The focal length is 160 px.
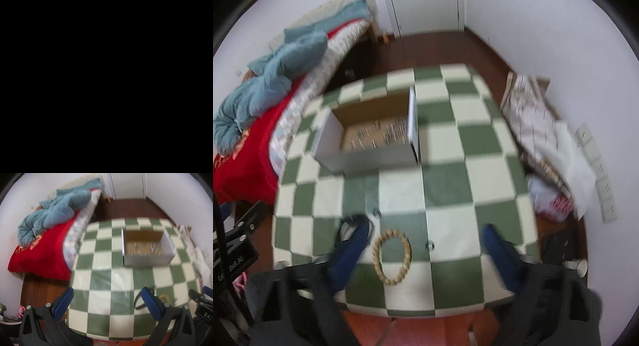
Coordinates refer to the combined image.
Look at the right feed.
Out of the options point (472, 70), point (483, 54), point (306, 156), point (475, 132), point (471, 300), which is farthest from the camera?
point (483, 54)

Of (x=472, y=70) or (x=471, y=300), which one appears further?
(x=472, y=70)

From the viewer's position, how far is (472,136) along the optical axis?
0.294 m

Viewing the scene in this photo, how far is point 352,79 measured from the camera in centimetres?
118.2

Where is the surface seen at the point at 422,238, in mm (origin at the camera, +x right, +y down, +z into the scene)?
(-4, 87, 239)

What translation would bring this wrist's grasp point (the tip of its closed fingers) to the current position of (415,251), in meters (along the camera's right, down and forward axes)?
(-0.016, 0.070, 0.103)

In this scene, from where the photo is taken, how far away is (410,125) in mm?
228

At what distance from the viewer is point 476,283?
0.204 meters

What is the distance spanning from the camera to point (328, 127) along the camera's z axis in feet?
0.907

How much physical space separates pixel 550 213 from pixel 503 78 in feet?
3.497

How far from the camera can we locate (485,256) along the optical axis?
0.218 metres

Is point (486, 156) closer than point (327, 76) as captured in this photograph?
Yes

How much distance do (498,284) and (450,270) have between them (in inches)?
3.26

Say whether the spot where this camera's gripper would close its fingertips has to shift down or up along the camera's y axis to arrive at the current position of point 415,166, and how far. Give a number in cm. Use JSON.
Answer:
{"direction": "up", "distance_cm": 6.1}

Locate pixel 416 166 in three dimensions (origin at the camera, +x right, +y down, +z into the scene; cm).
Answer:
(-1.6, -2.5, 28.4)

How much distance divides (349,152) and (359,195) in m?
0.082

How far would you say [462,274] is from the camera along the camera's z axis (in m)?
0.212

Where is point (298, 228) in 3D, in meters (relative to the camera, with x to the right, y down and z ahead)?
(-0.270, 0.102, 0.263)

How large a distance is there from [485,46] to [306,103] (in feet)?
5.599

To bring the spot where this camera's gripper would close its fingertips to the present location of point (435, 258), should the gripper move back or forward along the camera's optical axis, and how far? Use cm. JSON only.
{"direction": "forward", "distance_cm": 9.6}

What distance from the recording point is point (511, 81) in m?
0.563

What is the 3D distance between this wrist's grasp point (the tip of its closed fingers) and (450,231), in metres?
0.122

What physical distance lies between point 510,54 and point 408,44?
113.1 cm

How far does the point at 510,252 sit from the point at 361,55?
2.162 m

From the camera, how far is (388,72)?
115.2 centimetres

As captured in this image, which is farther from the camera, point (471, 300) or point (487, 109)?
point (487, 109)

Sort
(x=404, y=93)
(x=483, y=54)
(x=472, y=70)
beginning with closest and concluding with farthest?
(x=404, y=93)
(x=472, y=70)
(x=483, y=54)
